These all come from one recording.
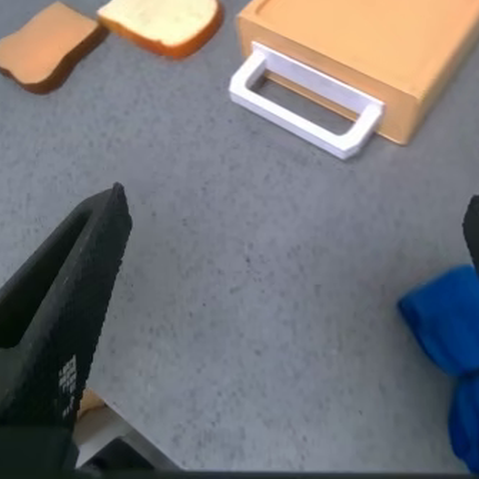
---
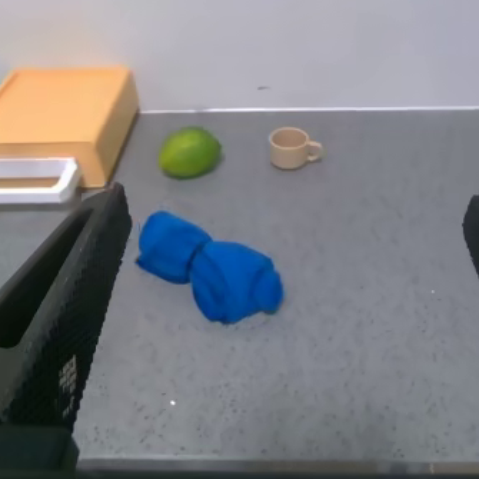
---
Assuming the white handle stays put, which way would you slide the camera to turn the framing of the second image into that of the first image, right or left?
Left
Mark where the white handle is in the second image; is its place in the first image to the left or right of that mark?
Right
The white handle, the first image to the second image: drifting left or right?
Left
